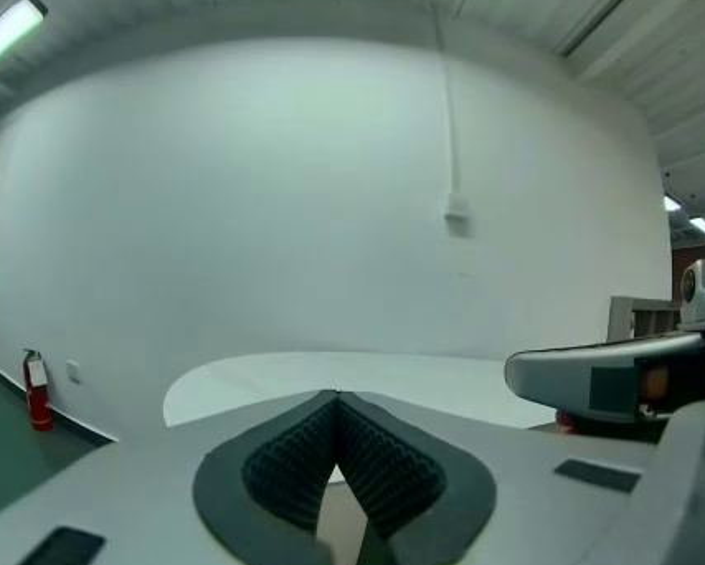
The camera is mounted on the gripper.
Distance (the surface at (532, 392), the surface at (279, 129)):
42.4 in
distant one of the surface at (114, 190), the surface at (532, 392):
the surface at (114, 190)
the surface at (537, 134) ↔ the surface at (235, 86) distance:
57.3 in
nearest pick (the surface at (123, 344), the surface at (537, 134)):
the surface at (123, 344)
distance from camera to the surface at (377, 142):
35.4 in
